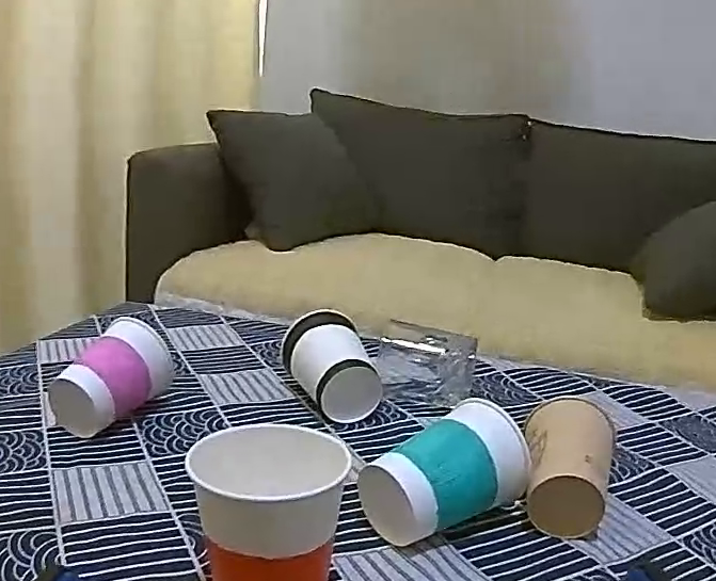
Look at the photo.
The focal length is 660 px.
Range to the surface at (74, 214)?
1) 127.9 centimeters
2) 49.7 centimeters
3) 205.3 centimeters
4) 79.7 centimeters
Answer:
1)
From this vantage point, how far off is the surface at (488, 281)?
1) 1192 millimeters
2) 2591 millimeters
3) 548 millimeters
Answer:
1)
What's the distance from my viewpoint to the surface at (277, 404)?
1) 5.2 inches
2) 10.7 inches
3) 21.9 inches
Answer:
3)
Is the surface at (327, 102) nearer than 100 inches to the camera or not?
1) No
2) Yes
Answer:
2)
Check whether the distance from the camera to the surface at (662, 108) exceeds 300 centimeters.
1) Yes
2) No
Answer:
2)
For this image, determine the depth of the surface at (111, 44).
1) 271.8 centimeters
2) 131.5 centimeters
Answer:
2)
